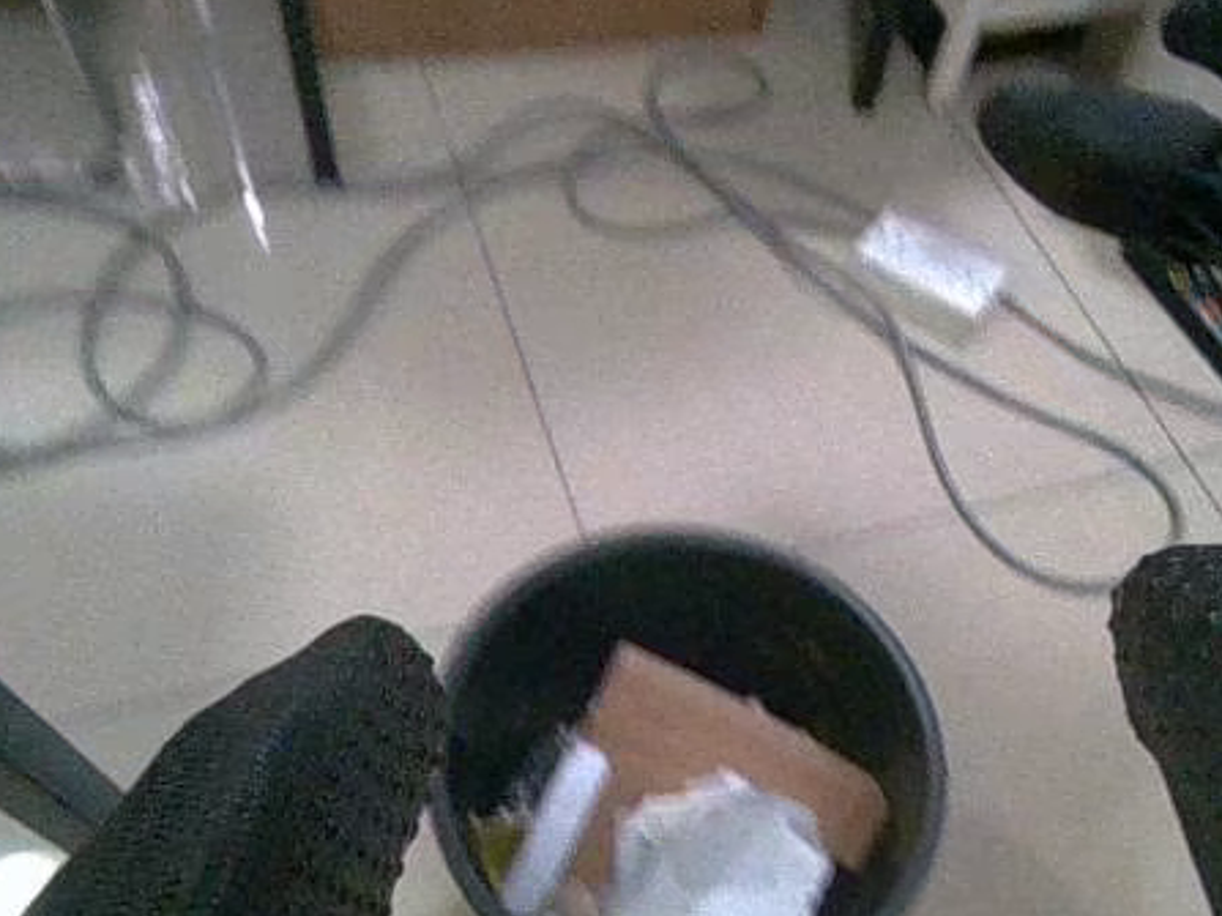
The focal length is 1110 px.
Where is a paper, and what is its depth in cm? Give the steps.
Location: (720, 862)
Edge pixels: (616, 862), (816, 906)
Apparent size = √((816 - 616)² + (906 - 862)²) = 205 px
Real size ≈ 10.7 cm
Depth = focal length · real size / apparent size = 1110 · 10.7 / 205 = 57.9 cm
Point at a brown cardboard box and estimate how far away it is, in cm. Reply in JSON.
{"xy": [665, 725], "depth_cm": 61.1}
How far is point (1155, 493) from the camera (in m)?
0.975
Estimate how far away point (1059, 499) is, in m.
0.957
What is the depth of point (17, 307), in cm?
90.9
